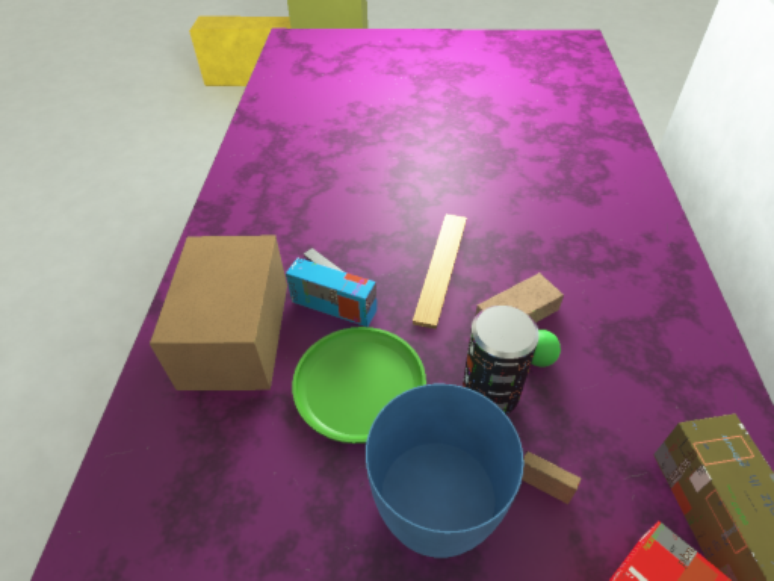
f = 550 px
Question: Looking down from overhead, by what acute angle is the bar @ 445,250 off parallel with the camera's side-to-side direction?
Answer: 74 degrees

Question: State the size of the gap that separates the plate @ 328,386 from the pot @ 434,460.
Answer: 1.6 cm

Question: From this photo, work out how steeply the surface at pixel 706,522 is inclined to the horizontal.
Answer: 90 degrees

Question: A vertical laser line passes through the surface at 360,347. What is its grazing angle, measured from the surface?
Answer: 87 degrees

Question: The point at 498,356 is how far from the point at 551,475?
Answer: 12.7 cm

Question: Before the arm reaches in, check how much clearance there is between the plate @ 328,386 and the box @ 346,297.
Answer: 1.1 cm

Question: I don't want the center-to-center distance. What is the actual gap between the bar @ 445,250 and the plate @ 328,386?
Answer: 3.6 cm

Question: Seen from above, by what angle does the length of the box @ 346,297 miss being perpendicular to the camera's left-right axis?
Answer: 65 degrees

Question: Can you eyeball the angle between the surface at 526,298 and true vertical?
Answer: 90 degrees

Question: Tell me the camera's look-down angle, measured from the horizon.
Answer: 49 degrees

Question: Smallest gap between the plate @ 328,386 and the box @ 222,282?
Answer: 2.8 cm

